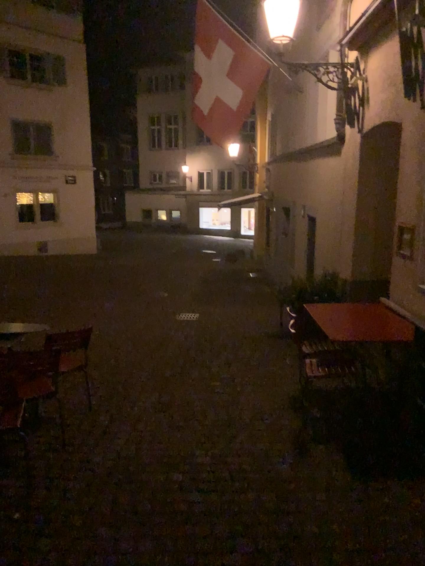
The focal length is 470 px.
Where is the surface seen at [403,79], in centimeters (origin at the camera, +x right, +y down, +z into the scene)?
(160, -165, 394)

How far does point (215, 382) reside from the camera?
183 inches

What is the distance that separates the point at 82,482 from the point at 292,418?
1.68m

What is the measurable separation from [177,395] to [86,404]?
0.80 meters

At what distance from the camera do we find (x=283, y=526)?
2.40 meters

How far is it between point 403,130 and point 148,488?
372cm

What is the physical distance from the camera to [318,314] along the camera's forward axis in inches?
173

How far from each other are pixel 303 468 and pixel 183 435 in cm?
94

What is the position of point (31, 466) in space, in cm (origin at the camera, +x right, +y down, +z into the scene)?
(-115, 121, 300)

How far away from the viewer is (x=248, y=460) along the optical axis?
309 centimetres

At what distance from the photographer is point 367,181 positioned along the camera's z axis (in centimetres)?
483

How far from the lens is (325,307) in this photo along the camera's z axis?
453 centimetres

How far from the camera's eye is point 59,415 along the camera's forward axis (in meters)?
3.84

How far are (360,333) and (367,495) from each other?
145 cm

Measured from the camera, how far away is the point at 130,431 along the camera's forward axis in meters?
3.57

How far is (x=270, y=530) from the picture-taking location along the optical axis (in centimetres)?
237

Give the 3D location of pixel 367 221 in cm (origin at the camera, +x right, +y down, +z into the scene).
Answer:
(162, -58, 489)
